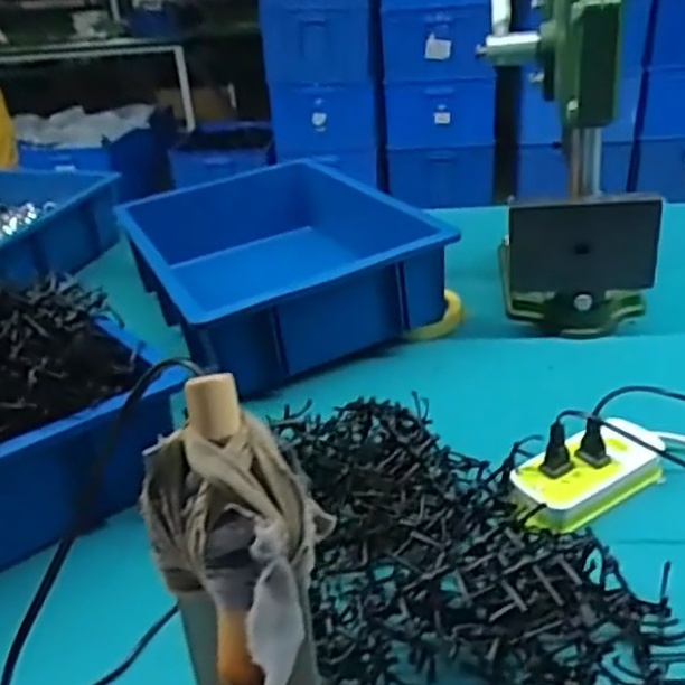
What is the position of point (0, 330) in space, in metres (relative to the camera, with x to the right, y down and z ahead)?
(-0.280, -0.010, 0.599)

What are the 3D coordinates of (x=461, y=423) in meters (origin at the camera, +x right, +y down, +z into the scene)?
(0.113, 0.077, 0.696)

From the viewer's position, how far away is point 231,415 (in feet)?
0.921

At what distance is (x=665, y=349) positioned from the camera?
2.602 feet

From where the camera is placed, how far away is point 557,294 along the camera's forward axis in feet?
2.815

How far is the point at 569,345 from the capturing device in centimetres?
82.8

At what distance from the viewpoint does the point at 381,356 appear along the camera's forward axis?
0.853m

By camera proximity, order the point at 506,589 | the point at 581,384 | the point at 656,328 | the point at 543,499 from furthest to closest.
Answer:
the point at 656,328
the point at 581,384
the point at 543,499
the point at 506,589

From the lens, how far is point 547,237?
32.00 inches

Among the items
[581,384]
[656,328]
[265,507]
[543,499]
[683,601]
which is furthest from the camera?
[656,328]

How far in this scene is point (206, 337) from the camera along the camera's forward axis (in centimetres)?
76.0

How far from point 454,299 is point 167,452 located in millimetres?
658

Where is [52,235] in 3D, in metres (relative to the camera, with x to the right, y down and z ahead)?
(-0.437, -0.161, 1.101)

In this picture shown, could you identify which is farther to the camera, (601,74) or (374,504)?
(601,74)

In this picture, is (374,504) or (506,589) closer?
(506,589)

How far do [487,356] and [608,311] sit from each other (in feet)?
0.476

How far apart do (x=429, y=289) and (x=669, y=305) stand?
299 millimetres

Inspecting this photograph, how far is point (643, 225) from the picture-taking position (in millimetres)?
766

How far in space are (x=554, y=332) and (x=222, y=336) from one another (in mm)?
383

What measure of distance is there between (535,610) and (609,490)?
0.177m

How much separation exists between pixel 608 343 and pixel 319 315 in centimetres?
32.8

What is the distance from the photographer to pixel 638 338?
32.44 inches

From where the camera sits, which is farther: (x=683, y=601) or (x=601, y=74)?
(x=601, y=74)
